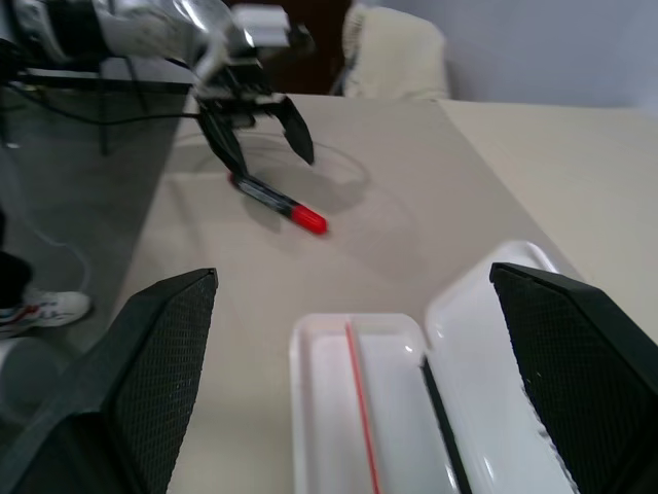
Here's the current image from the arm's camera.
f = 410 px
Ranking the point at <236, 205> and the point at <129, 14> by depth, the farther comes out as the point at <236, 205>.
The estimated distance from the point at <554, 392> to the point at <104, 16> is 38.6 cm.
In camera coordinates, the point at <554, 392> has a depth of 7.6 cm.
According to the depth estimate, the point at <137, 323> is 6.7 cm from the camera.
